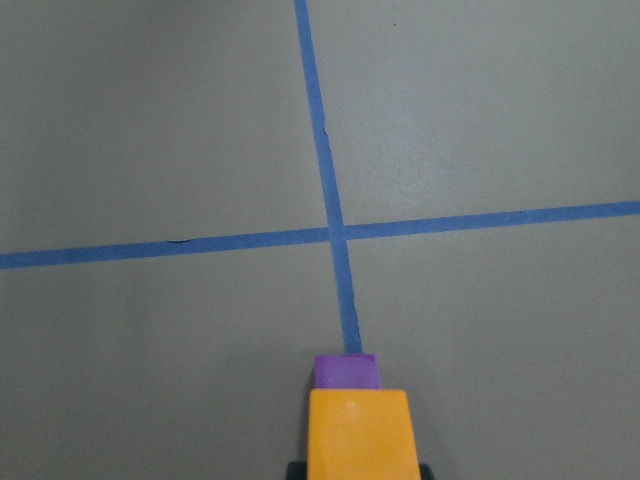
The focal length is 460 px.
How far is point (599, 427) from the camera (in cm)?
24.0
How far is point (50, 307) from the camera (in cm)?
26.3
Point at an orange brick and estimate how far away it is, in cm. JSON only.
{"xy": [360, 432], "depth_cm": 17.8}
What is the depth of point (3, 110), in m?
0.33
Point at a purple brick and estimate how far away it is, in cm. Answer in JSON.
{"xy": [346, 370], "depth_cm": 22.7}
